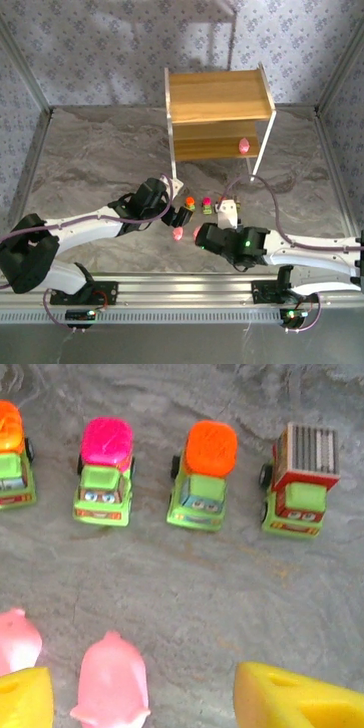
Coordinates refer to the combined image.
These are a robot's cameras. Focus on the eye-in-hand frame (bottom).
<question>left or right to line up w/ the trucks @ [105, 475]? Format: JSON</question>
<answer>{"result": "left"}</answer>
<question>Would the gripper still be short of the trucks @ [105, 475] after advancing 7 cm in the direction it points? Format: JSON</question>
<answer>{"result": true}</answer>
